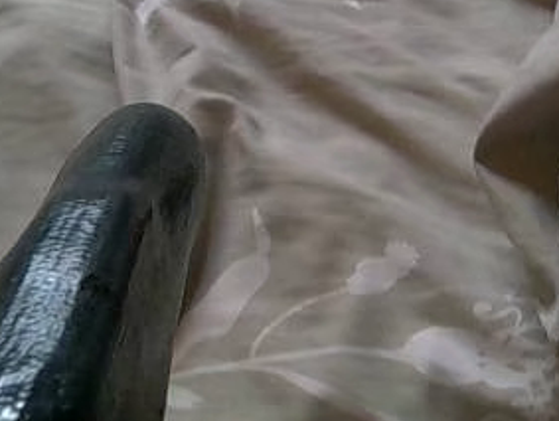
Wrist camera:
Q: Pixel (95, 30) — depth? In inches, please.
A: 14.3 in
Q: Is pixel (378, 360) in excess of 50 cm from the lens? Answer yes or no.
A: No
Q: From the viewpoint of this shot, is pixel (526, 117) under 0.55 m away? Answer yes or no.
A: Yes
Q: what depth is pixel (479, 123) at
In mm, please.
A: 308 mm
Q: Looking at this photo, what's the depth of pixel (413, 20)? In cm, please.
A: 34.0 cm
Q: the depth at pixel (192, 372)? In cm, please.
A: 27.3 cm
